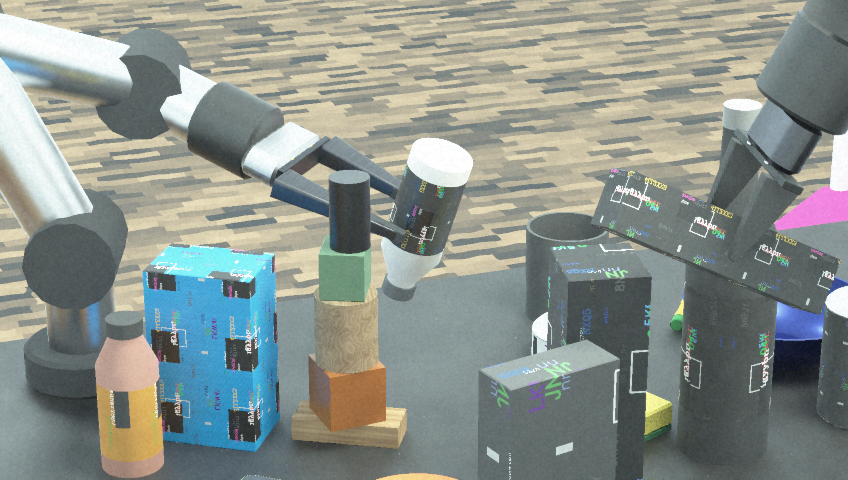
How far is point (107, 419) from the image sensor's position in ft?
5.185

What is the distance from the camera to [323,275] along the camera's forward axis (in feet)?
5.217

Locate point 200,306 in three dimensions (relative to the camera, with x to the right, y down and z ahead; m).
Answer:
(-0.183, 0.055, 1.598)

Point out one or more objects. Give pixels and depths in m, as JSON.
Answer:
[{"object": "box", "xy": [214, 344], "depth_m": 1.608}]

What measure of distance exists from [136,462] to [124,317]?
0.121m

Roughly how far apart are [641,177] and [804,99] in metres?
0.126

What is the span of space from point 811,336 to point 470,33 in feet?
12.072

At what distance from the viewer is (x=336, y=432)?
64.79 inches

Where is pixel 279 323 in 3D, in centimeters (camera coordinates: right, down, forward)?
(-14.0, 8.1, 188.2)

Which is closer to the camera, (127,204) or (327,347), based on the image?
(327,347)

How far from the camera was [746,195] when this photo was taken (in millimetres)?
1546

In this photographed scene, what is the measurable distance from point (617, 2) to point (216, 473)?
432.0 centimetres

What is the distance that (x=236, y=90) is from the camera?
1.763 metres

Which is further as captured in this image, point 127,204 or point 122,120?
point 127,204

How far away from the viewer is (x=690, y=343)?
1594 mm

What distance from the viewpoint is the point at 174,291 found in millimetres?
1599

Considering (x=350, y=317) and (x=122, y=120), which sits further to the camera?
(x=122, y=120)

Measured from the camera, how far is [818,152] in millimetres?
4503
